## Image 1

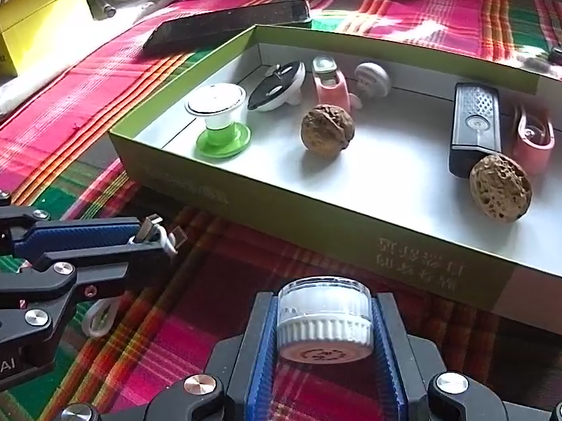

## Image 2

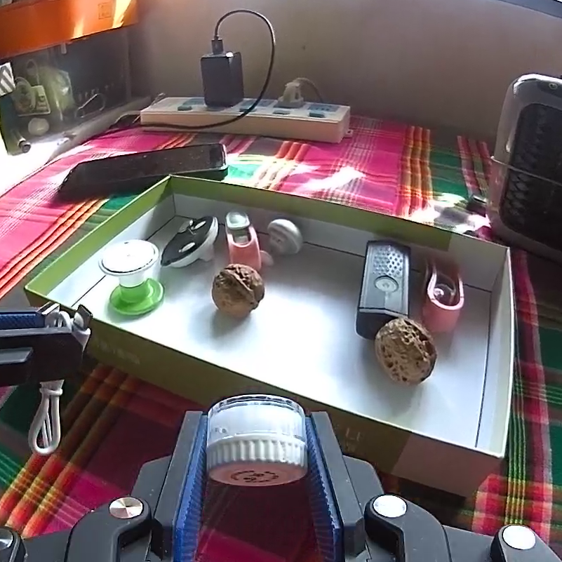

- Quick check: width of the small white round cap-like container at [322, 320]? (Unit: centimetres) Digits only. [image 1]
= 2.6
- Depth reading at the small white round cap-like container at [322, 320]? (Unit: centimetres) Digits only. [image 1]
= 10.3
